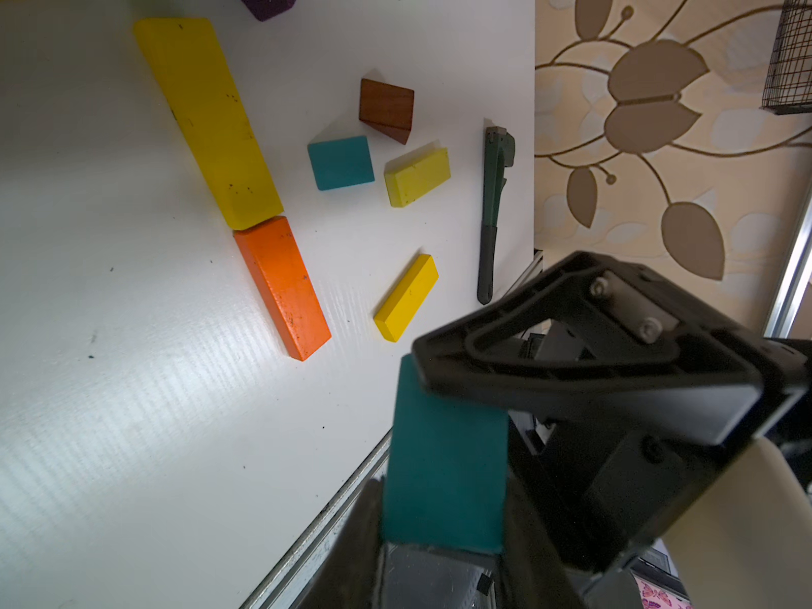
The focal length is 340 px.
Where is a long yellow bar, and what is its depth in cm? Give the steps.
Location: (177, 43)
Edge pixels: (181, 129), (241, 103)
Size in pixels = sqrt((241 - 181)**2 + (129 - 103)**2) = 65 px
Real size ~ 3.1 cm
Depth = focal length * real size / size in pixels = 340 * 3.1 / 65 = 16.2 cm
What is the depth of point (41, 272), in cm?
13.9
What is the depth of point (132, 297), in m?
0.16
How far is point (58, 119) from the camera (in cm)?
13.7
